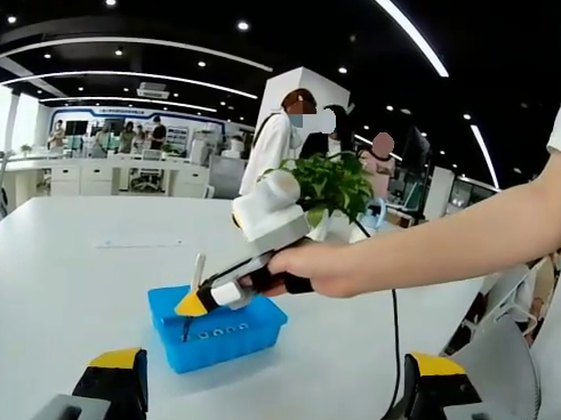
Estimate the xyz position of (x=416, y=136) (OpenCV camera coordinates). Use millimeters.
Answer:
(1092, -628, 1673)

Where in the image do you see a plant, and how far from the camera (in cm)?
(331,184), 76.4 cm

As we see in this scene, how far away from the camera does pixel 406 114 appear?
11.926 ft

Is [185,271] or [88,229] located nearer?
[185,271]

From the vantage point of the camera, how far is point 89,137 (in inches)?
154.09

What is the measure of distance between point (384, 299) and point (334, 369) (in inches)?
11.57

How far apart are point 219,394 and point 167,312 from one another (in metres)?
0.128

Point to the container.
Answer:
(219, 333)

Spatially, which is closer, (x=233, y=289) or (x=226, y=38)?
(x=233, y=289)

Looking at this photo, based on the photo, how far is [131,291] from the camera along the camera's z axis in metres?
0.347

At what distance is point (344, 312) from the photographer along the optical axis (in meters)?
0.435

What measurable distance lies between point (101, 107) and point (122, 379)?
253.06 inches

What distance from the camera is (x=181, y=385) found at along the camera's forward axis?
0.204m

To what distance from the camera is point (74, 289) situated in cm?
29.2

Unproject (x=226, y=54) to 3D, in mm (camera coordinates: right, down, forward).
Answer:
(-829, -2500, 3172)

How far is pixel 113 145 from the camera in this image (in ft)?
13.967

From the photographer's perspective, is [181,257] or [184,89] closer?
[181,257]

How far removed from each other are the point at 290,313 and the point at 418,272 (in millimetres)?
276

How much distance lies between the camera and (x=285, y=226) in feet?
0.757
